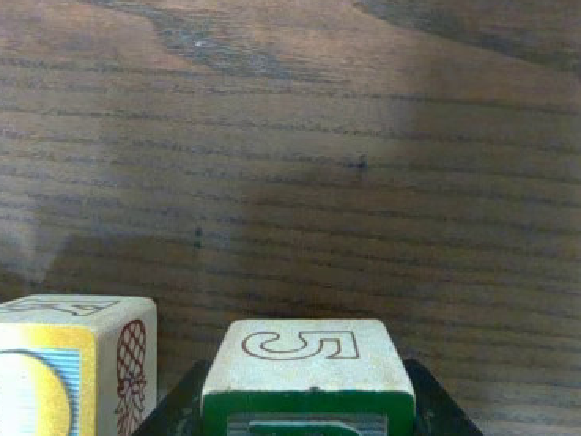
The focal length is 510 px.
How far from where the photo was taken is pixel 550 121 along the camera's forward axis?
0.353ft

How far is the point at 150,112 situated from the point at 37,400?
6.2cm

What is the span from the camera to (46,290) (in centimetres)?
11.5

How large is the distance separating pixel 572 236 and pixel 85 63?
11.3 centimetres

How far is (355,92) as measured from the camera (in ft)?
0.362

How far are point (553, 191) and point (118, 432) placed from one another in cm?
9.9

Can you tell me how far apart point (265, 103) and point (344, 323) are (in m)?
0.050

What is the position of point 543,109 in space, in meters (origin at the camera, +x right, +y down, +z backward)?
(0.054, -0.023, -0.108)

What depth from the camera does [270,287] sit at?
111mm

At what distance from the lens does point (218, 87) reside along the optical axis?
0.112 m

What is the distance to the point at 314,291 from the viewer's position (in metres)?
0.111

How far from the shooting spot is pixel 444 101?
10.9cm

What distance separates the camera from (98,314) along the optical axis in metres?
0.096

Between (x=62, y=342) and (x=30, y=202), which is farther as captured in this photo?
(x=30, y=202)

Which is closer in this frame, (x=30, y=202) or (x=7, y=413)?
(x=7, y=413)

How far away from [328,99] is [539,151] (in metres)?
0.046

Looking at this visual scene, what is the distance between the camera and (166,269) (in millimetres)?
113

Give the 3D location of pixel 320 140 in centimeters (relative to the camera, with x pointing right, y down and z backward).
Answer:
(0.6, -1.7, -11.1)

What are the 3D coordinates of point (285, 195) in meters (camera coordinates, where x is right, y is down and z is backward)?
(-0.001, -0.005, -0.111)

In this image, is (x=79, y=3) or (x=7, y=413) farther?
(x=79, y=3)

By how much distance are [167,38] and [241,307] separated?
0.062 meters
